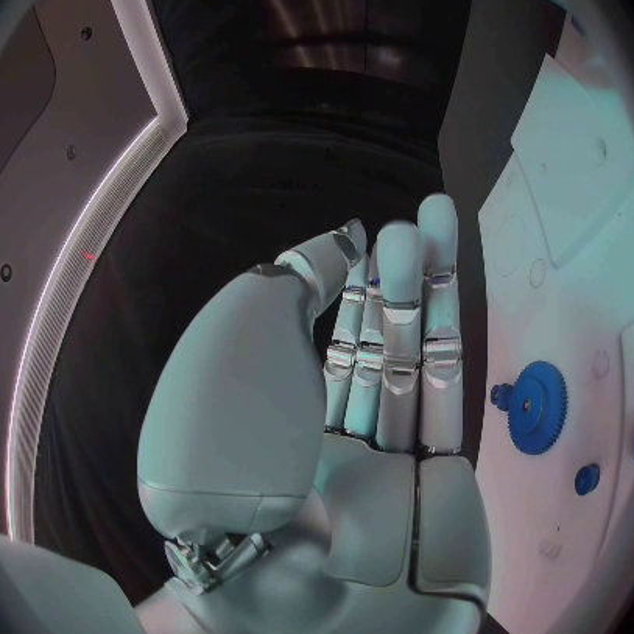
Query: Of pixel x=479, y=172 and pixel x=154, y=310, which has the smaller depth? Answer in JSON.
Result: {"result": "pixel x=479, y=172"}
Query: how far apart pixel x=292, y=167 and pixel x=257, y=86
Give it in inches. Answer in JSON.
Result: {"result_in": 22.2}
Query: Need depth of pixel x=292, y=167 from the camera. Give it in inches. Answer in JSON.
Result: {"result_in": 33.0}
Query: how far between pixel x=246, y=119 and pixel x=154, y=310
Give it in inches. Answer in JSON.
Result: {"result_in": 41.1}
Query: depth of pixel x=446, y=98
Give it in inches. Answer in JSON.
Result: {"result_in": 25.7}
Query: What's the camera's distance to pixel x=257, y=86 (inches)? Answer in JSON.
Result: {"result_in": 35.3}
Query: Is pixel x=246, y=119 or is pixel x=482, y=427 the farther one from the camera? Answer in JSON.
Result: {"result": "pixel x=246, y=119"}
